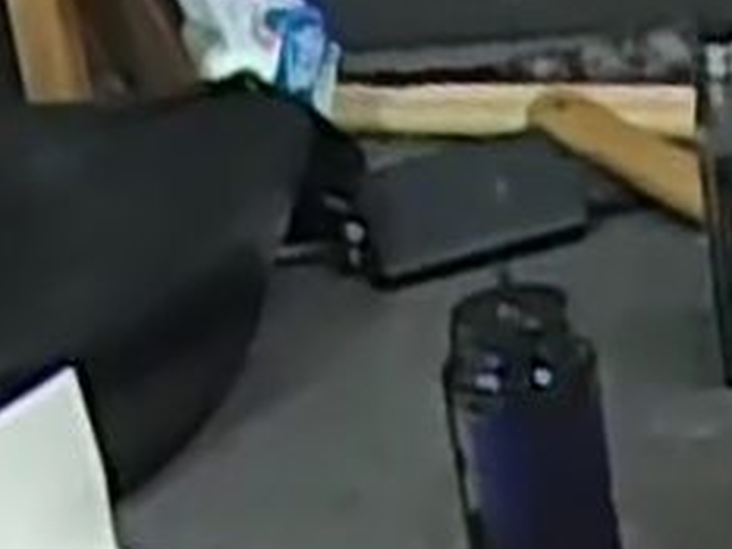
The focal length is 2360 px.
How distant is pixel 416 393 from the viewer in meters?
0.833

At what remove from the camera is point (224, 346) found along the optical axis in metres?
0.830

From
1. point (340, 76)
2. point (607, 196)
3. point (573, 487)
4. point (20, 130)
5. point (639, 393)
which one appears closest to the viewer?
point (573, 487)

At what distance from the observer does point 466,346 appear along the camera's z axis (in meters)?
0.633

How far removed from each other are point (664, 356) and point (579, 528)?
186 mm

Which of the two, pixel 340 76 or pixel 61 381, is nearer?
pixel 61 381

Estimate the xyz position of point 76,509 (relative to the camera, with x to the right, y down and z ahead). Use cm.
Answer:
(-8.9, 7.3, 72.3)

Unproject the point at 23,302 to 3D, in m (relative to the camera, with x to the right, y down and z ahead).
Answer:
(-0.116, 0.010, 0.797)

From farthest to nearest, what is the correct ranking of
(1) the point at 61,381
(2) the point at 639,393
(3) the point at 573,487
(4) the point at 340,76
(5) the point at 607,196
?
(4) the point at 340,76
(5) the point at 607,196
(2) the point at 639,393
(1) the point at 61,381
(3) the point at 573,487

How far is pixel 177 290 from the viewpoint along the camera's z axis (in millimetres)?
832

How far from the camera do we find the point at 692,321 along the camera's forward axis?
859 mm

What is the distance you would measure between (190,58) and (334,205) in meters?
0.143

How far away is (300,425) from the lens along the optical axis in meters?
0.797

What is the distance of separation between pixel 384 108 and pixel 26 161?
0.280m

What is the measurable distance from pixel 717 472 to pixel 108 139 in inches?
10.41

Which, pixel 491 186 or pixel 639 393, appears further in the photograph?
pixel 491 186

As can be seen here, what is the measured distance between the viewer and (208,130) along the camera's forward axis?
878 millimetres

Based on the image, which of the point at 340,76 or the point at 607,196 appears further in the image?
the point at 340,76

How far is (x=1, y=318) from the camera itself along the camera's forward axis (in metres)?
0.783

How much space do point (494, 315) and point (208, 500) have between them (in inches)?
6.26

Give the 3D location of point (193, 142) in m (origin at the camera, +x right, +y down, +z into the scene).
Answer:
(-0.063, -0.048, 0.865)

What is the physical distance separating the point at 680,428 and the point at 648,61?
0.336 metres

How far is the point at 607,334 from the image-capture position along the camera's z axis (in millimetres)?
841
